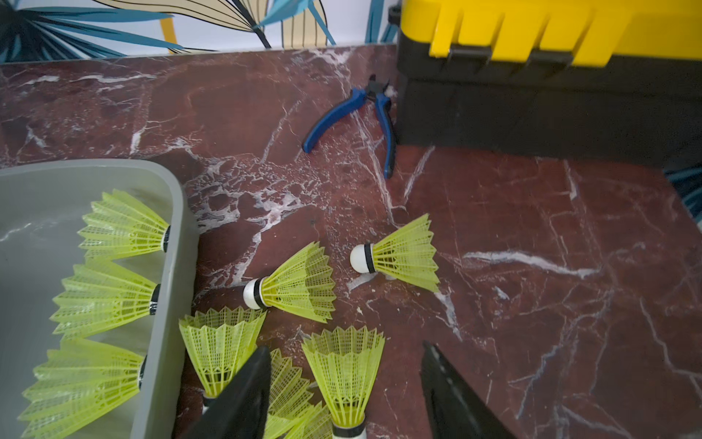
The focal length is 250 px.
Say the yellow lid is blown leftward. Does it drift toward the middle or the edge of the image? the middle
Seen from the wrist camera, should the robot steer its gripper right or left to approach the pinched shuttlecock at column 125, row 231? left
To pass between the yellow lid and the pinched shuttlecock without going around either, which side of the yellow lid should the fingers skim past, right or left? left
